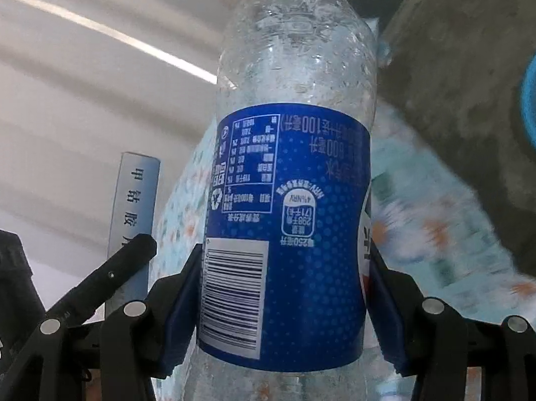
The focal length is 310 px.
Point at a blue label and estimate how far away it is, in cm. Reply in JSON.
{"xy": [288, 222], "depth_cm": 8.6}
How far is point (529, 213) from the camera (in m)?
0.458
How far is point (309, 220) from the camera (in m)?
0.087
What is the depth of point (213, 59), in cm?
118.9
